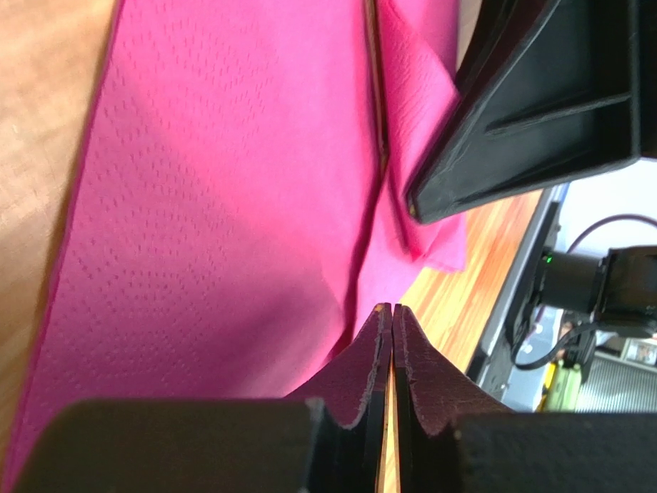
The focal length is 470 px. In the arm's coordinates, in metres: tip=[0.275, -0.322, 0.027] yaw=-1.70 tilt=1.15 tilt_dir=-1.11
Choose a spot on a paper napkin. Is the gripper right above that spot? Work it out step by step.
Paper napkin: pixel (221, 211)
Where the gripper would land: (339, 303)
Error right in the image ≈ -0.048 m
Error up in the image ≈ 0.042 m
Image right, in the arm's axes = (cos(yaw), sin(yaw)) = (cos(-1.70), sin(-1.70)) = (-0.129, -0.992)
Image up, in the arm's axes = (-sin(yaw), cos(yaw)) = (0.992, -0.129)
Move = error right × image right + error up × image up = -0.048 × (-0.129, -0.992) + 0.042 × (0.992, -0.129) = (0.048, 0.042) m
Target = tip + move = (0.275, -0.322) + (0.048, 0.042) = (0.323, -0.280) m
Length of the move = √(0.048² + 0.042²) = 0.064 m
Lined up (within 0.02 m)? 0.064 ≥ 0.02, so no
